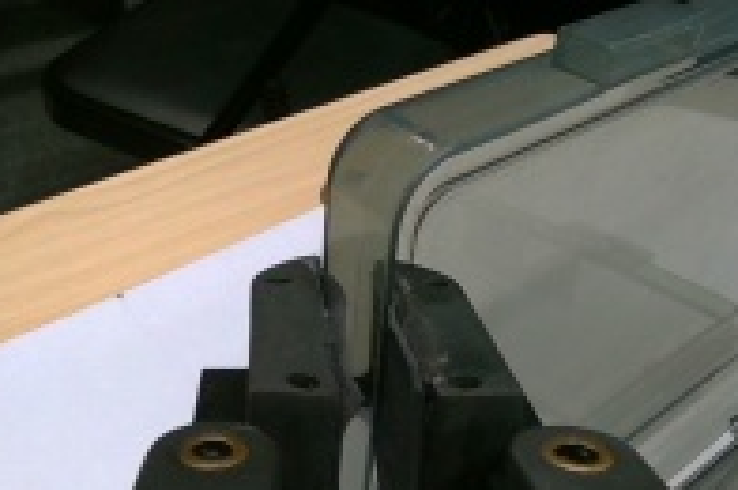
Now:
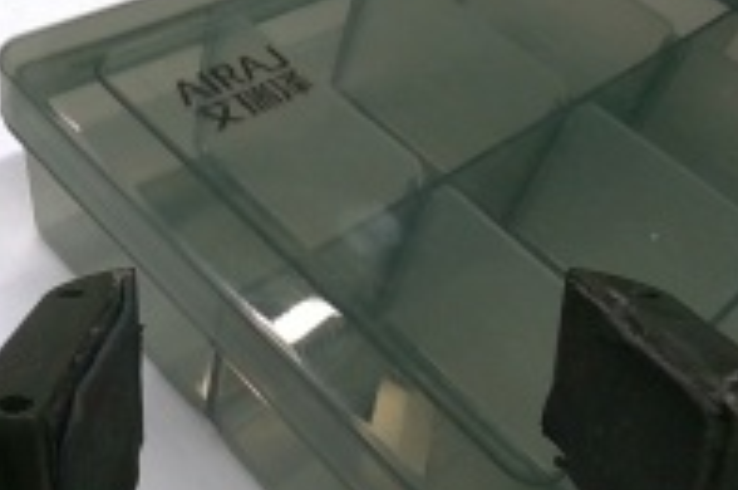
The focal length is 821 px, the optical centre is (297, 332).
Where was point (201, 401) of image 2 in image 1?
out of view
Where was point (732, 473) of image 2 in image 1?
on the gripper
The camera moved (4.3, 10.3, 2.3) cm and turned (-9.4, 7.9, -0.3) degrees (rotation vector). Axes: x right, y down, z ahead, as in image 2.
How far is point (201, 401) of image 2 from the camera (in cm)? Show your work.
Same point in image 1: out of view, so can't triangulate
Estimated depth: about 15.8 cm
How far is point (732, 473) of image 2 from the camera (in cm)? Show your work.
Same point in image 1: it moves with the camera, so can't triangulate
Estimated depth: about 6.8 cm
